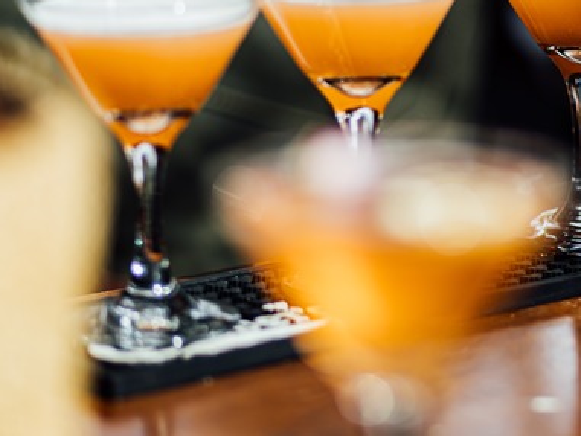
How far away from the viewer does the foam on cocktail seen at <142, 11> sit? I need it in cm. ~94.3cm
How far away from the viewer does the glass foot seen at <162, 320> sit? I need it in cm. ~92.9cm
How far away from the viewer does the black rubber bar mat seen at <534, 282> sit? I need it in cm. ~98.1cm
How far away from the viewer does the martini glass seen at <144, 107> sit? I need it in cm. ~93.5cm
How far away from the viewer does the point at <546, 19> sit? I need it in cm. ~106.4cm
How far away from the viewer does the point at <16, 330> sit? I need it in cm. ~83.3cm
